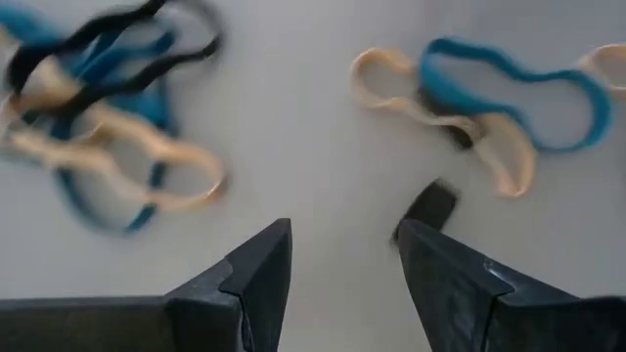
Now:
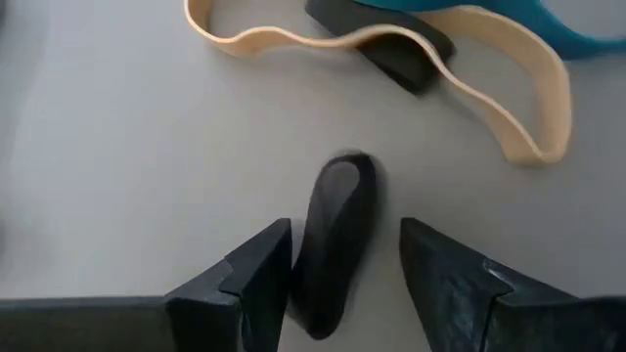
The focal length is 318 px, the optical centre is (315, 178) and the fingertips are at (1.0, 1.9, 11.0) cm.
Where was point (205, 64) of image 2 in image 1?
[351, 109]
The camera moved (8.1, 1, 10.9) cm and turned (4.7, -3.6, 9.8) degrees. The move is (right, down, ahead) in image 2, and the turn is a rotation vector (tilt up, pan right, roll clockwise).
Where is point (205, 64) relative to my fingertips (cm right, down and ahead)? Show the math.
In image 1: (351, 109)
Lens distortion: small
With the camera's turn undone = (351, 109) rotated by (-4.7, 3.6, -9.8) degrees = (361, 129)
Shift in x = 361 - 205 = 156 px
Pixels from centre = 361 - 315 = 46 px
Depth = (focal length * move right - pixels from centre * move ahead) / shift = (318 * 8.1 - 46 * 10.9) / 156 = (2575.8 - 501.4) / 156 = 2074.4 / 156 = 13.3 cm
Right of the camera = (x - centre x) * depth / focal length = (205 - 315) * 13.3 / 318 = -4.6 cm
Down from the camera = (y - centre y) * depth / focal length = (64 - 178) * 13.3 / 318 = -4.8 cm
From the fingertips = (right, down, depth) - fingertips = (-4.6, -4.8, 13.3) - (1.0, 1.9, 11.0) = (-5.6, -6.7, 2.3) cm
Between the fingers? no
